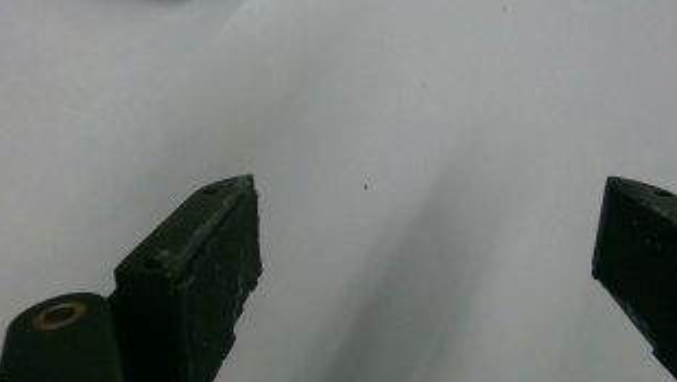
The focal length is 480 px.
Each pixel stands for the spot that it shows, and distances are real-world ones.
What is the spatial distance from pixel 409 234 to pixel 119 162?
0.103m

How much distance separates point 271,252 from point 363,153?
0.153ft

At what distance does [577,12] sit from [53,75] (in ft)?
0.678

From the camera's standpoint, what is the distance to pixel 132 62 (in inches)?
7.14

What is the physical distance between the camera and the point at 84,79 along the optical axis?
17.9 centimetres

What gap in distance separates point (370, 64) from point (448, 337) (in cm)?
10.3

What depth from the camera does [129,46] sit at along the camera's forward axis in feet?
0.601

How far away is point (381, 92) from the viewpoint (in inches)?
7.00

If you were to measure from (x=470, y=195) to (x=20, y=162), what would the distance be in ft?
0.507

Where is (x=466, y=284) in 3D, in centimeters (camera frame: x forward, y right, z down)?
(15.8, 4.3, 3.2)

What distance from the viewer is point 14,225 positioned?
0.165m

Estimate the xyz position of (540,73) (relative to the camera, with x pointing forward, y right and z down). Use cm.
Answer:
(18.0, 8.1, -4.7)

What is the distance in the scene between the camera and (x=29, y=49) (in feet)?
0.600

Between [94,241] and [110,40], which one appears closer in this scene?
[94,241]

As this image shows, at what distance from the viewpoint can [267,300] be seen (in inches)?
6.19

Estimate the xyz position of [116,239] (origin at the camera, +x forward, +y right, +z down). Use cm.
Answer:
(16.3, -7.2, 1.6)

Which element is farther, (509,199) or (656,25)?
(656,25)

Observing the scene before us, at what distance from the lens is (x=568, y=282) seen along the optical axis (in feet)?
0.518

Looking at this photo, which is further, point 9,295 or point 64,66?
point 64,66

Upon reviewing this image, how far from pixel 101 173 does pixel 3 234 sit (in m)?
0.034

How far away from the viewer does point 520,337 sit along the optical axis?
15.3 cm
